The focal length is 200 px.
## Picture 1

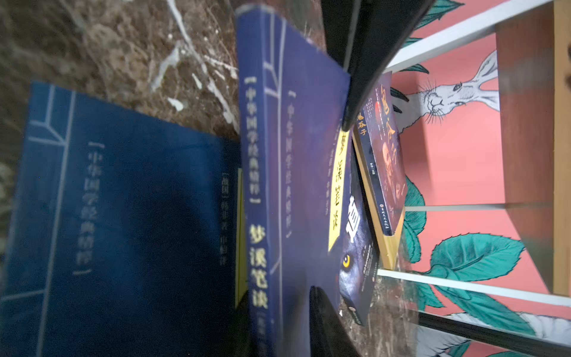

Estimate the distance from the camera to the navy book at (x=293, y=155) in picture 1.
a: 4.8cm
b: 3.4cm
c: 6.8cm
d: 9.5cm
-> c
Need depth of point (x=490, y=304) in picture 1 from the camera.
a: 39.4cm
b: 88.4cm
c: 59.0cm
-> c
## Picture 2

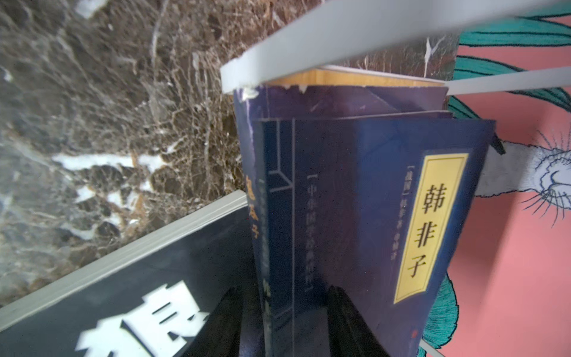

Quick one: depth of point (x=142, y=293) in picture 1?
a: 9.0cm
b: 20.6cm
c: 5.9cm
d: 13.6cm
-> a
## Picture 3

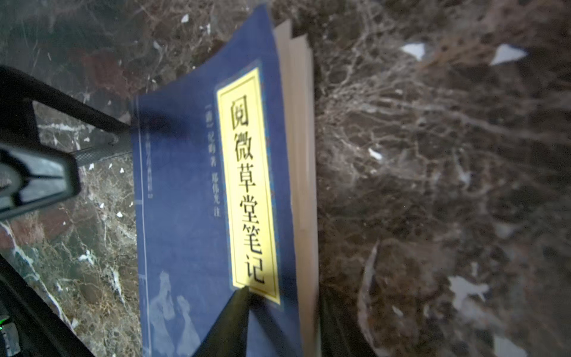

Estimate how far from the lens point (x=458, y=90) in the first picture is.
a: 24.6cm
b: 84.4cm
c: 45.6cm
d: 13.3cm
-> c
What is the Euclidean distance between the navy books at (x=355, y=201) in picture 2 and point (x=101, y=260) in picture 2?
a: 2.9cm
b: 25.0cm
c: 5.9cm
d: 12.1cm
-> d
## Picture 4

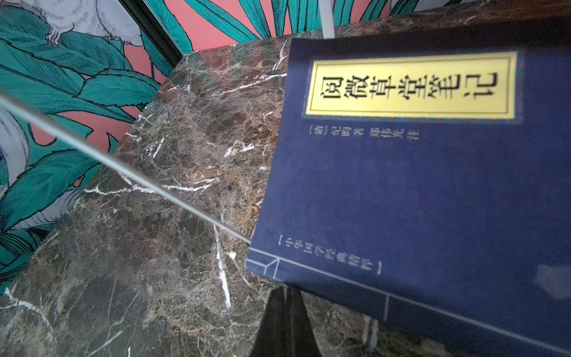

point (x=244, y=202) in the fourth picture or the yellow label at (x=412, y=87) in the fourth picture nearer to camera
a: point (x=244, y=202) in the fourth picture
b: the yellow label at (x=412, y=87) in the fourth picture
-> b
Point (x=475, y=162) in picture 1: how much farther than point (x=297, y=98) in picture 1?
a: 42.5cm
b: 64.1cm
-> a
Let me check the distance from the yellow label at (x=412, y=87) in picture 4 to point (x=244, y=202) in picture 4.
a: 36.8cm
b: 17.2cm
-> b
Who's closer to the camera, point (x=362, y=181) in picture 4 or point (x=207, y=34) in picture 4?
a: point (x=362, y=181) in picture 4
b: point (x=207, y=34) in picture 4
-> a
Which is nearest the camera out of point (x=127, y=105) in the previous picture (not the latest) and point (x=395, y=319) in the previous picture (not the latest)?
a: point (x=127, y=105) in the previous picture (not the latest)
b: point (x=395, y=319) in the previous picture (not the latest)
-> b
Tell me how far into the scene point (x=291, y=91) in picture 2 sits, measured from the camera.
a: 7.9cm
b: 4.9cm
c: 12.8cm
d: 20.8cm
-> a
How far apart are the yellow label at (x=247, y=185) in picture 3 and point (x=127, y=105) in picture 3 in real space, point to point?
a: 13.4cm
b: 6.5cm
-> a
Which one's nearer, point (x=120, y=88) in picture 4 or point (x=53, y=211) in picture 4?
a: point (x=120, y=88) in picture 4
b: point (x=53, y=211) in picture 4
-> b
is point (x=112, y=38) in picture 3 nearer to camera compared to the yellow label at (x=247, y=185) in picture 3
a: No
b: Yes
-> a
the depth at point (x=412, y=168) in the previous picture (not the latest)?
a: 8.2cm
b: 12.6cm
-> a
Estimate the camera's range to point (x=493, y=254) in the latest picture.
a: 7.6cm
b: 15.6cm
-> a
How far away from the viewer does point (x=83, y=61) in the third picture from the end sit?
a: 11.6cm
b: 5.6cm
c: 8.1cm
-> c
